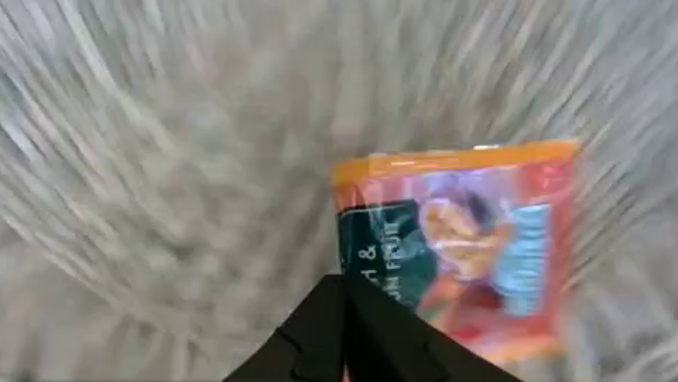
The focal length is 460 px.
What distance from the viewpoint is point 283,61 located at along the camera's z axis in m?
0.118

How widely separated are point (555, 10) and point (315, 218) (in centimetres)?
8.5

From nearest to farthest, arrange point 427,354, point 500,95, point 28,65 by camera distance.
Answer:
point 427,354 < point 28,65 < point 500,95

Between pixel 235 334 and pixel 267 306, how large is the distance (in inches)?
0.46

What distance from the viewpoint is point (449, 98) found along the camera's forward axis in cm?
12.6

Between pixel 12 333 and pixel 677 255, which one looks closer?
pixel 12 333

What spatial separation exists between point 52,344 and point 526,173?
13.5 cm

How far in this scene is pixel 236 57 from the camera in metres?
0.116

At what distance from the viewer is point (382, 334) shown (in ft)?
0.244

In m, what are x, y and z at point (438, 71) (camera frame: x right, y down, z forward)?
(0.026, -0.031, 0.125)

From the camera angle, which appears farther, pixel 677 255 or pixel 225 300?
pixel 677 255

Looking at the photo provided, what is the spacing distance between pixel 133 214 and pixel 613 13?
0.140 meters

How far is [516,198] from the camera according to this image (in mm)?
128

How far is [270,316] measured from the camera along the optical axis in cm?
12.2

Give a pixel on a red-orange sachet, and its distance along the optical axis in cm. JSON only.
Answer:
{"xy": [458, 246], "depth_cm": 12.5}

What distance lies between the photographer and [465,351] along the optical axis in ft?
0.225

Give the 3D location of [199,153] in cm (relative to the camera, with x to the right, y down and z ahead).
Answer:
(-3.6, -1.0, 11.6)

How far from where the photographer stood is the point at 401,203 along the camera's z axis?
122 millimetres
